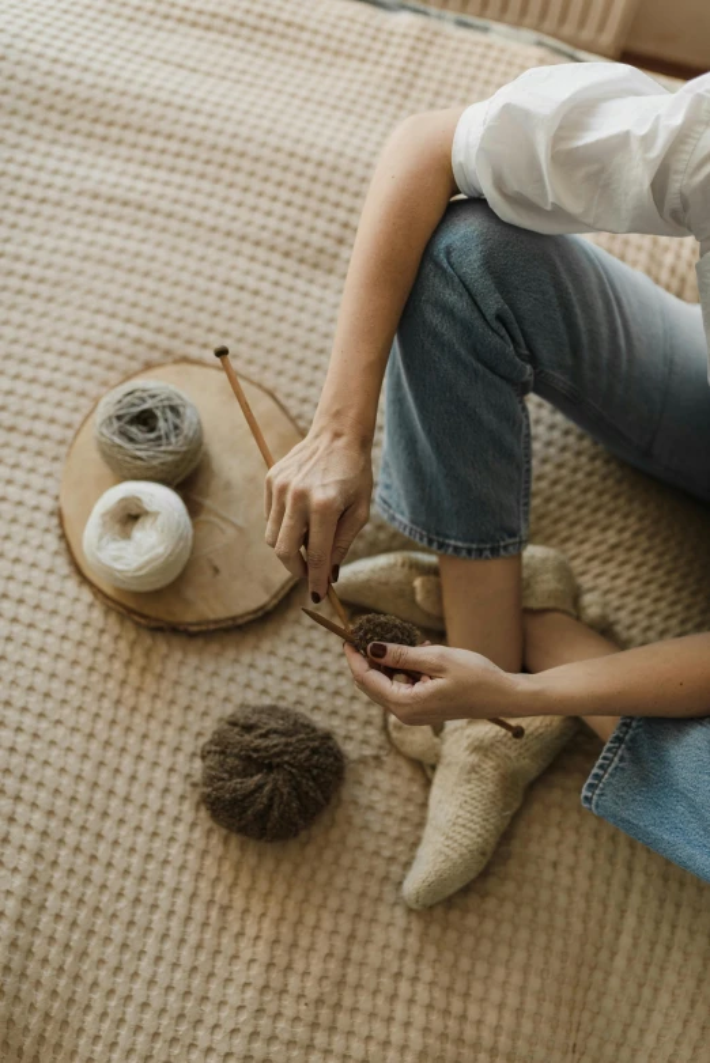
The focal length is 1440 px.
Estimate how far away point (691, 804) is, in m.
0.963
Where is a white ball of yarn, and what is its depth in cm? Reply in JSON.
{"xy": [138, 536], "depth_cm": 109.2}
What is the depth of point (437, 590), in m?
1.116
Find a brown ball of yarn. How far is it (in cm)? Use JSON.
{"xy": [269, 772], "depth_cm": 106.2}
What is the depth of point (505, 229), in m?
0.971
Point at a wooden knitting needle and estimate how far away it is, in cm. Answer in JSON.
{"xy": [264, 450], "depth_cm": 97.2}
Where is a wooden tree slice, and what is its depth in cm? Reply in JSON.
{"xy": [210, 503], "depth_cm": 115.3}
